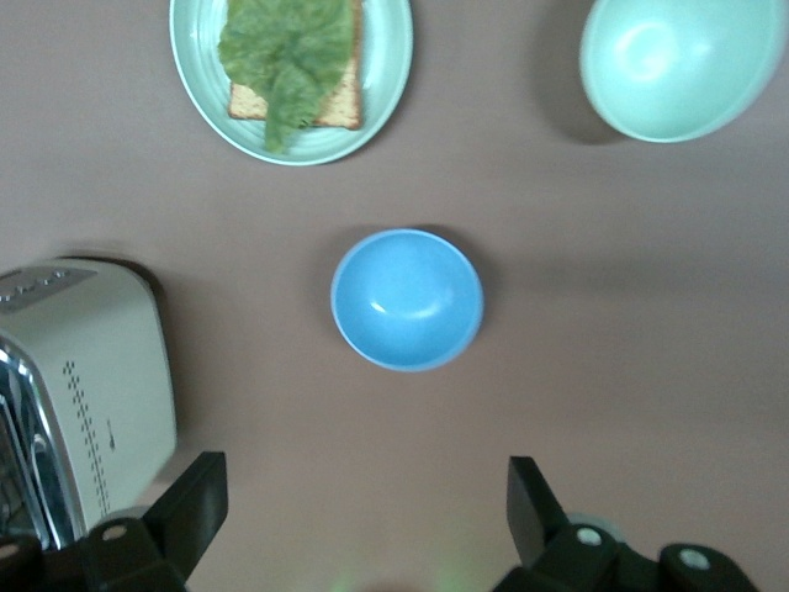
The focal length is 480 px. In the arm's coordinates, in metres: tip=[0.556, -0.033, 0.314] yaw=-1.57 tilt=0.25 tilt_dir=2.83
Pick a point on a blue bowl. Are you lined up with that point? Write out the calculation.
Blue bowl: at (407, 290)
Spot straight below the gripper: (411, 263)
Offset right in the image ≈ -0.005 m
Offset up in the image ≈ -0.029 m
Image right, in the arm's axes = (cos(yaw), sin(yaw)) = (cos(-1.57), sin(-1.57)) = (0.001, -1.000)
Image up, in the arm's axes = (-sin(yaw), cos(yaw)) = (1.000, 0.001)
Move = offset right * image right + offset up * image up = -0.005 * (0.001, -1.000) + (-0.029) * (1.000, 0.001) = (-0.029, 0.005) m
Target = tip + move = (0.556, -0.033) + (-0.029, 0.005) = (0.527, -0.028) m
Length of the move = sqrt((-0.029)^2 + 0.005^2) = 0.029 m
Lined up (within 0.02 m)? 0.029 >= 0.02, so no
